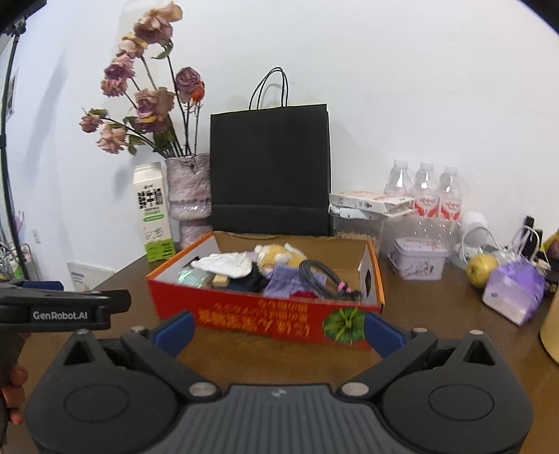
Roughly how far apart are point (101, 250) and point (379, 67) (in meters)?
1.11

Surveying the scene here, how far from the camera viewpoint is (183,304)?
342 mm

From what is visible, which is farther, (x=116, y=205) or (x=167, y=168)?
(x=116, y=205)

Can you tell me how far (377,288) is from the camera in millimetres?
315

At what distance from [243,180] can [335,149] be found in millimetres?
221

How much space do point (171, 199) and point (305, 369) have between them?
1.530 feet

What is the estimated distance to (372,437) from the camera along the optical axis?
3.9 centimetres

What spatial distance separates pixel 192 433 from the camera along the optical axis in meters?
0.04

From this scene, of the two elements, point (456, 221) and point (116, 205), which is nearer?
point (456, 221)

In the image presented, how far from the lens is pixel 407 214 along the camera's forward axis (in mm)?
509

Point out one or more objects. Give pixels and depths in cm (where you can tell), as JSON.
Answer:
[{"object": "purple knit pouch", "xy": [292, 276], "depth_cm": 39.5}, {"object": "yellow fruit", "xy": [482, 269], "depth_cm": 37.9}, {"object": "grey cable", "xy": [325, 274]}, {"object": "tin", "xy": [418, 258], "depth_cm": 44.9}, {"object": "purple pack", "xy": [514, 292]}]

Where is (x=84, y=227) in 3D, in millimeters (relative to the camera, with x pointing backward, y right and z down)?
(-853, -815, -102)

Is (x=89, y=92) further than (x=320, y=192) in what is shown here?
Yes

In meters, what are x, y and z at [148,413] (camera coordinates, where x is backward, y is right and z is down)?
(-0.043, -0.028, 0.035)

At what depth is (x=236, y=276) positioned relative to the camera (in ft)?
1.26

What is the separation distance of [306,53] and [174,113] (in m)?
0.38

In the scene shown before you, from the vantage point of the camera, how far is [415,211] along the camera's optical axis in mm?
501

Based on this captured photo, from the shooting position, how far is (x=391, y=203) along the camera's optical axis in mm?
420
